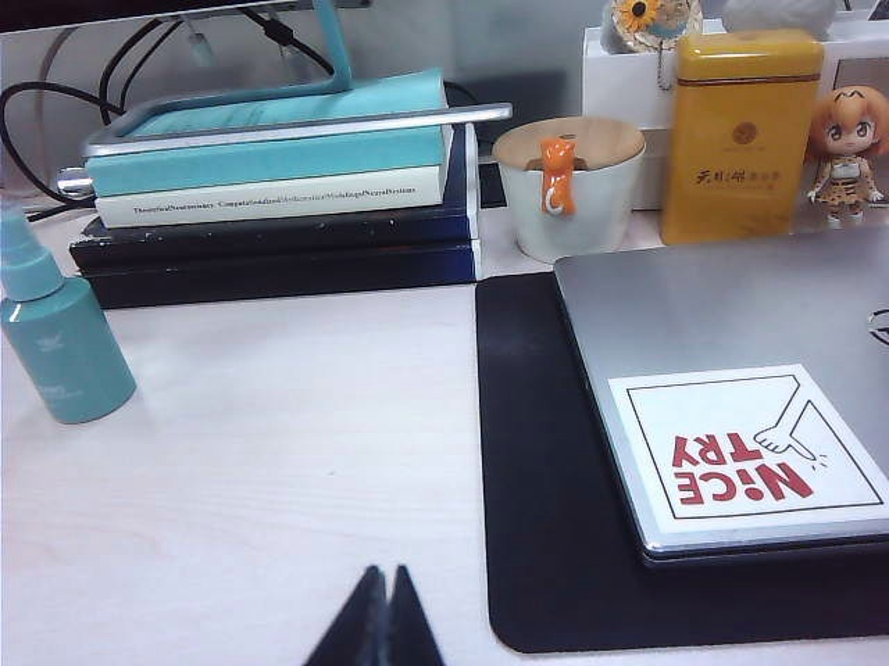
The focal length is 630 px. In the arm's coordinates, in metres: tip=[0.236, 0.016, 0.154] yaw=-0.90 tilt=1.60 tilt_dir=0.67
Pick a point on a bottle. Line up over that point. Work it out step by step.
Bottle: at (60, 336)
Spot straight below the gripper: below the picture
Gap right in the picture: about -0.209 m
Gap up in the picture: about 0.217 m
Picture right, in the arm's axes = (cos(yaw), sin(yaw)) = (cos(-0.90), sin(-0.90)) = (0.622, -0.783)
Picture up, in the arm's axes = (-sin(yaw), cos(yaw)) = (0.783, 0.622)
Move = gap right * picture right + gap up * picture up = -0.209 * (0.622, -0.783) + 0.217 * (0.783, 0.622) = (0.040, 0.299) m
New position = tip + move = (0.236, 0.016) + (0.040, 0.299) = (0.276, 0.315) m
Length of the move = sqrt(0.040^2 + 0.299^2) = 0.302 m
Lined up before moving (within 0.02 m)? 0.302 >= 0.02, so no
